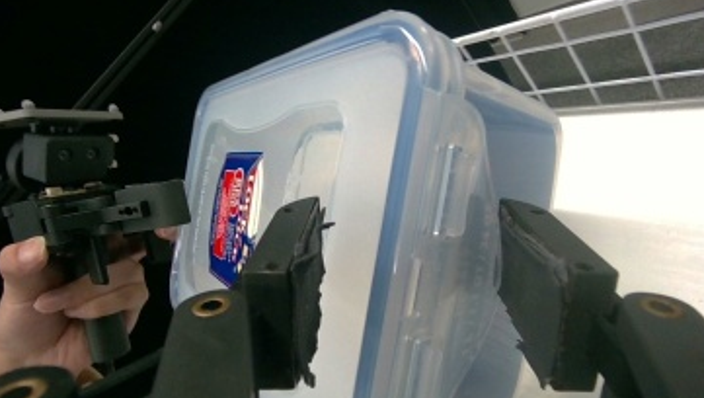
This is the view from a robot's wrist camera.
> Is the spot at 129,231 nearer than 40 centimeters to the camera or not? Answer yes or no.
Yes.
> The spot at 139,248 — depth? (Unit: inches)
11.1 inches.
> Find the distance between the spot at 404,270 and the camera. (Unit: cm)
8.9 centimeters.
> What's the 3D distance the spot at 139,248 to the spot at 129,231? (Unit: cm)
5.9 centimeters.
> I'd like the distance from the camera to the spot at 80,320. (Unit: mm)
284 millimeters.
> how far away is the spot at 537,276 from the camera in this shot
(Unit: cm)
7.7 centimeters.
